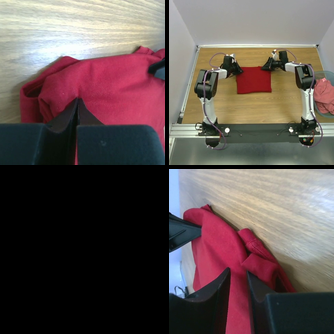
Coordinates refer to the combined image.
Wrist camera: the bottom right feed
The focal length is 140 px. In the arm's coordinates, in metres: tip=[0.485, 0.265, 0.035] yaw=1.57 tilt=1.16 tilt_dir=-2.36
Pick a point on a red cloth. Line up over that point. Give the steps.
Red cloth: pixel (214, 247)
Spot straight below the gripper: (241, 269)
Offset right in the image ≈ -0.064 m
Offset up in the image ≈ 0.018 m
Image right, in the arm's axes = (cos(yaw), sin(yaw)) = (cos(1.57), sin(1.57)) = (0.001, 1.000)
Image up, in the arm's axes = (-sin(yaw), cos(yaw)) = (-1.000, 0.001)
Move = offset right · image right + offset up · image up = -0.064 · (0.001, 1.000) + 0.018 · (-1.000, 0.001) = (-0.018, -0.064) m
Goal = tip + move = (0.485, 0.265) + (-0.018, -0.064) = (0.467, 0.201) m
Length of the move = √((-0.018)² + (-0.064)²) = 0.066 m
Lined up to begin with (within 0.02 m)? 0.066 ≥ 0.02, so no
